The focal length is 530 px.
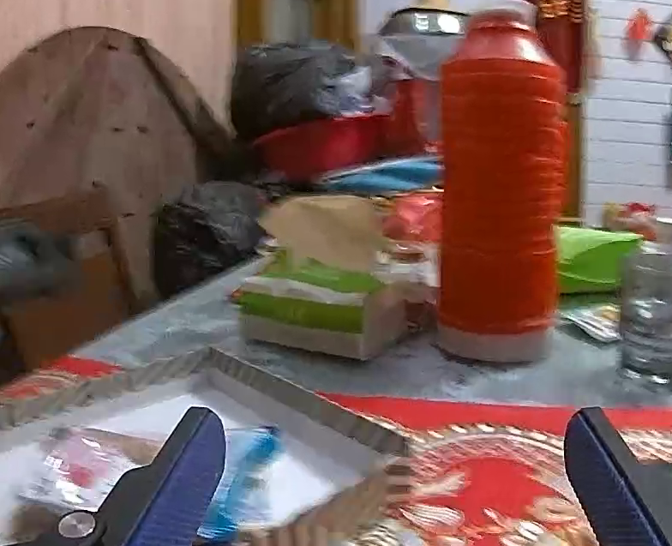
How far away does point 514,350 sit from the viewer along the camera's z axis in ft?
1.568

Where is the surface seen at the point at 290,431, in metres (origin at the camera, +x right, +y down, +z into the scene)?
(-0.033, 0.110, 0.356)

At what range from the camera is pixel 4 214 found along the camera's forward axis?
2.658 feet

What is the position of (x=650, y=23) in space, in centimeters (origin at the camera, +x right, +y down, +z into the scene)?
(179.3, -147.6, 243.3)

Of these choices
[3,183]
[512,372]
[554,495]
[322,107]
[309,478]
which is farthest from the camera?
[322,107]

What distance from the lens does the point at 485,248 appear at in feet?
1.557

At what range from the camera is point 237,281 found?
0.843m

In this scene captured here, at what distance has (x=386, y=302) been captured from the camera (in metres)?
0.519

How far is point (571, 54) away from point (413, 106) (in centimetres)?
174.0

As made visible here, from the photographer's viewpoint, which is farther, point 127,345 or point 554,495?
point 127,345

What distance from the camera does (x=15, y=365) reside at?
30.95 inches

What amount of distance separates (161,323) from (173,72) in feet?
3.845

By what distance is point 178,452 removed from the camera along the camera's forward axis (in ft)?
0.303

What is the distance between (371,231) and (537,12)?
2.704m

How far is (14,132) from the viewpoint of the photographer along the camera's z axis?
944mm

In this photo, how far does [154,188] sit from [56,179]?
40.6 centimetres

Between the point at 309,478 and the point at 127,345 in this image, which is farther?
the point at 127,345

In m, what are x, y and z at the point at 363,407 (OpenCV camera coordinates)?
(0.020, 0.105, 0.405)

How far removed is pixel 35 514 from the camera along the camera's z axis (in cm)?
22.4

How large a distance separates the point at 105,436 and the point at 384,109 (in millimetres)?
1402

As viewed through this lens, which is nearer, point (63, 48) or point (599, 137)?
point (63, 48)

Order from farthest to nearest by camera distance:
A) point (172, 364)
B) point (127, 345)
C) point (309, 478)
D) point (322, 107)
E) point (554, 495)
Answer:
point (322, 107), point (127, 345), point (172, 364), point (309, 478), point (554, 495)

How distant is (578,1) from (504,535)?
3.074m
